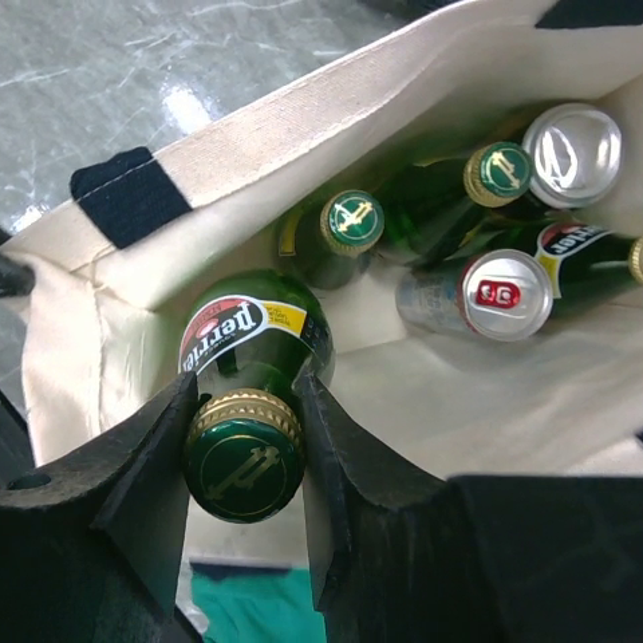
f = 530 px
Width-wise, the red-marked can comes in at 1.7 inches.
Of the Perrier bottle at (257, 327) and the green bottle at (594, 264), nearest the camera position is the Perrier bottle.
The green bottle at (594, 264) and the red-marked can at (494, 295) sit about 2.1 inches from each other.
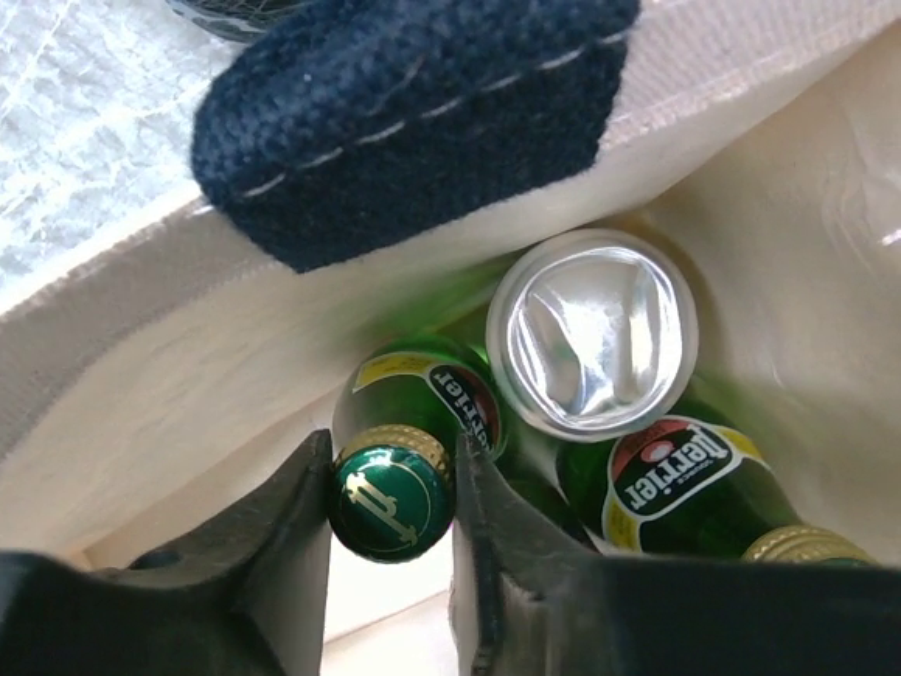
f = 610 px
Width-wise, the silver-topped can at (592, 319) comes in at 2.1 inches.
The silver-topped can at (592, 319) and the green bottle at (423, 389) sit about 1.9 inches from each other.
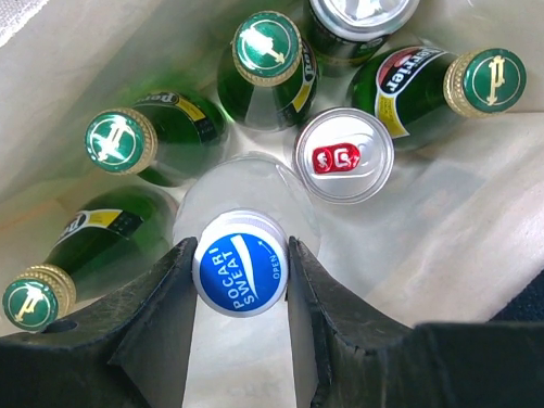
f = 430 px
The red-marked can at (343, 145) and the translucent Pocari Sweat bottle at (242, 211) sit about 4.1 inches from each other.
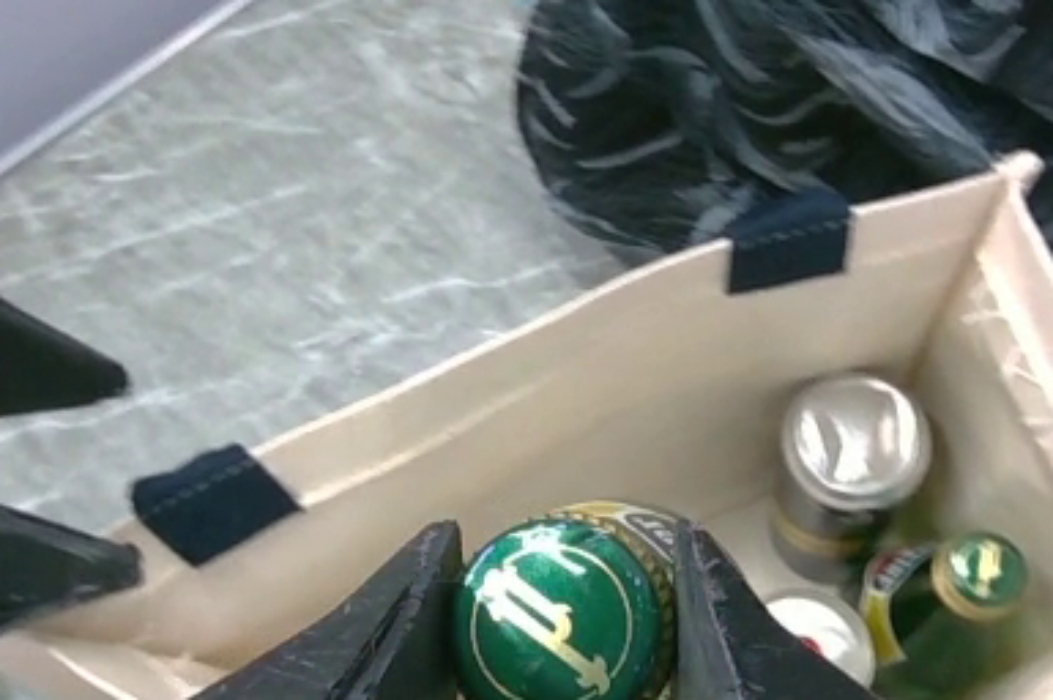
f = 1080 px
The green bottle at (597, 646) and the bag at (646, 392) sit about 11.4 inches from each other.
